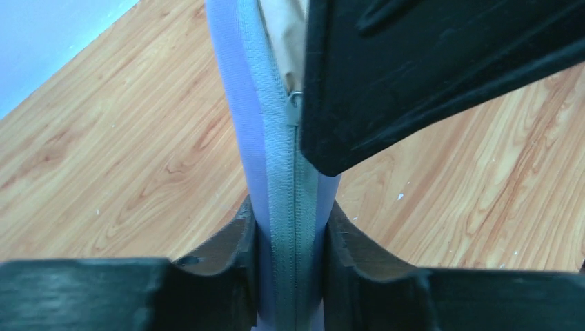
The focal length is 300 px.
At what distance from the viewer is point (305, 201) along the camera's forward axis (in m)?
0.10

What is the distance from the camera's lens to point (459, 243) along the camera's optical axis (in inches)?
9.74

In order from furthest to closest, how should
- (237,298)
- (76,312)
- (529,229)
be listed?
1. (529,229)
2. (237,298)
3. (76,312)

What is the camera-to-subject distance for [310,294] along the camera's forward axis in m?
0.11

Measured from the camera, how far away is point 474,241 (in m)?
0.24

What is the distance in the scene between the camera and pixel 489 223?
0.25 m

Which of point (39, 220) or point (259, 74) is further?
point (39, 220)

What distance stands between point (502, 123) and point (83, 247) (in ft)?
1.50

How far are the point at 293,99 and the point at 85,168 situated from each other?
0.40m

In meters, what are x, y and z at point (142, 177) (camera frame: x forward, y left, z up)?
(0.352, 0.184, -0.011)

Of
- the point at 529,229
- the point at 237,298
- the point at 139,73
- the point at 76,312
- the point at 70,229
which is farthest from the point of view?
the point at 139,73

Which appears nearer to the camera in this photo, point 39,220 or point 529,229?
point 529,229

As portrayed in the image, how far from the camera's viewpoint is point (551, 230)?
9.32 inches

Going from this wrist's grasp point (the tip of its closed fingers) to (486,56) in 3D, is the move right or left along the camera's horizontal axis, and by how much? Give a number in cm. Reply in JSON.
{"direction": "right", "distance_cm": 3.5}

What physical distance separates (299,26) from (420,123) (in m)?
0.04

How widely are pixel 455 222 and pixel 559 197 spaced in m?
0.09

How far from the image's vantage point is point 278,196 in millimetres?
95

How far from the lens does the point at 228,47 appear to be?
0.09 m

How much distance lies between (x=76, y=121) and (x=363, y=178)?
0.41 metres

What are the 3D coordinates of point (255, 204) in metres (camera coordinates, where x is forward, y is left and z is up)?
(0.105, 0.015, -0.013)

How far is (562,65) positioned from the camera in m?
0.05

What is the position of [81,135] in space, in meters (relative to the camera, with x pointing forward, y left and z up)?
(0.408, 0.300, 0.046)

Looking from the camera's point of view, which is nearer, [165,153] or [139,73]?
[165,153]

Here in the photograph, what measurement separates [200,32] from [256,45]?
0.44 meters

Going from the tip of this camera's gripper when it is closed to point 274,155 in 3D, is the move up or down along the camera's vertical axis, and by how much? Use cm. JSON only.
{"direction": "up", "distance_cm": 2.1}

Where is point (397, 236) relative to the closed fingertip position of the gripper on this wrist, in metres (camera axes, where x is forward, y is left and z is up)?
(0.111, -0.089, -0.042)

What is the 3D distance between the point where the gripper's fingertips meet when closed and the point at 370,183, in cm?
15.6
